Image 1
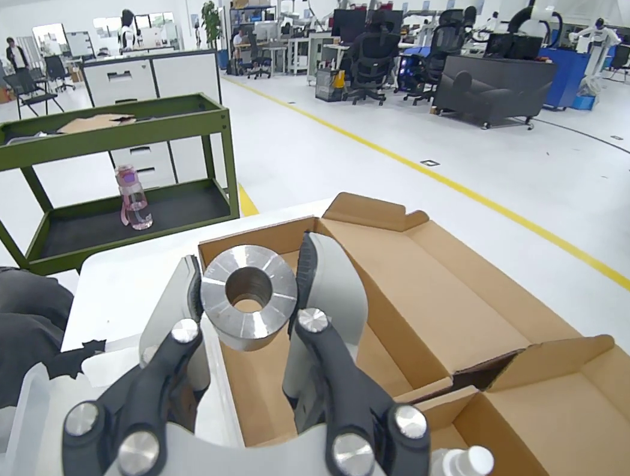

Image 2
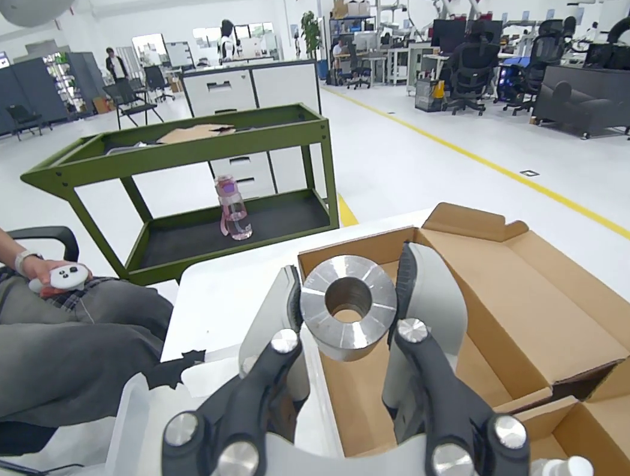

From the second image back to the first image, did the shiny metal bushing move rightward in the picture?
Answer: no
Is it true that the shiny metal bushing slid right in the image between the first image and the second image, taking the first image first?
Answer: yes
